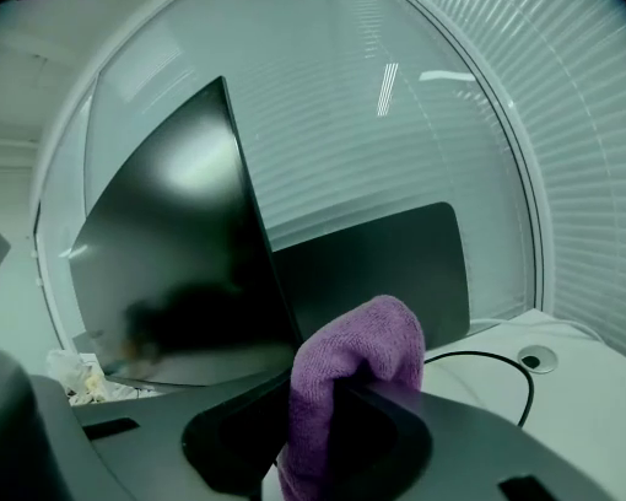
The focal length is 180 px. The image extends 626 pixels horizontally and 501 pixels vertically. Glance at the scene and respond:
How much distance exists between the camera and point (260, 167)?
32.9 centimetres

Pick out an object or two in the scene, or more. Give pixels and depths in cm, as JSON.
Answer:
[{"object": "cloth", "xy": [312, 403], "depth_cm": 7.4}]

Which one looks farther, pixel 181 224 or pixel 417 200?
pixel 417 200

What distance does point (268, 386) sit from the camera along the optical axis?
70 mm

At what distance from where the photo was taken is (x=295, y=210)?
32.5cm

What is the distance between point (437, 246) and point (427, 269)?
0.127 feet

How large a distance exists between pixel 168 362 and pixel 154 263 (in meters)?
0.133

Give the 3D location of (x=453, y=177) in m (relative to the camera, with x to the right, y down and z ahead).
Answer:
(0.241, -0.133, 0.273)

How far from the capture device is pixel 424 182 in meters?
0.283

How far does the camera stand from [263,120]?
1.059 ft

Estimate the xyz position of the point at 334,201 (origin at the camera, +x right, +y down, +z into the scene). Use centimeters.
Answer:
(3.6, -8.2, 31.2)

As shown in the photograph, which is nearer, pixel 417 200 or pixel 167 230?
pixel 167 230

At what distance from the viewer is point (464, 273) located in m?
0.250

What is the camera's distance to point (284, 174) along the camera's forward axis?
0.323 meters

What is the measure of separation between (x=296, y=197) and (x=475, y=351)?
0.408m

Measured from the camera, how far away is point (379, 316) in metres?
0.088

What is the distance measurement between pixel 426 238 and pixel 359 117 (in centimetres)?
23.8
